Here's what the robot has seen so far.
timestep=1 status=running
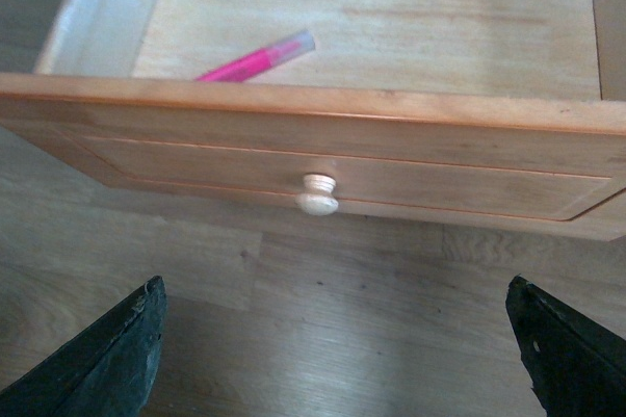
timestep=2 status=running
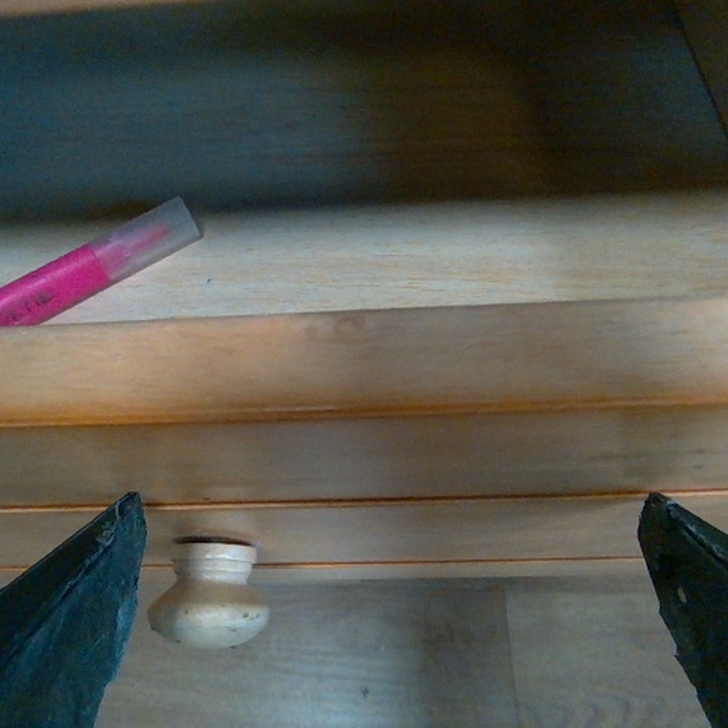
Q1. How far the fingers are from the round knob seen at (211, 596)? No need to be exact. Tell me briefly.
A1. The round knob seen at (211, 596) is 4cm away.

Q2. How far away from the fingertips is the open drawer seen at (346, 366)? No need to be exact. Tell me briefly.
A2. 4cm in a straight line.

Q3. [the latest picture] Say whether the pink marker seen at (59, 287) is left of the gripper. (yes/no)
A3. yes

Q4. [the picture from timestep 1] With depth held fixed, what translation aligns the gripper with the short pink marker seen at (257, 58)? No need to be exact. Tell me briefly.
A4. Correction is 4cm left and 0cm up.

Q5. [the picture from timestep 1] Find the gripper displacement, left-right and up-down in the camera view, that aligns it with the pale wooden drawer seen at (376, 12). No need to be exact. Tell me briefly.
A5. 5cm right and 3cm up should do it.

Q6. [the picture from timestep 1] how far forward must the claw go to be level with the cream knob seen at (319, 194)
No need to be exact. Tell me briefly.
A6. 12cm more.

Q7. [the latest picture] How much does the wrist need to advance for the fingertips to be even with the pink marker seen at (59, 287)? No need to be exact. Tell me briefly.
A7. 11cm more.

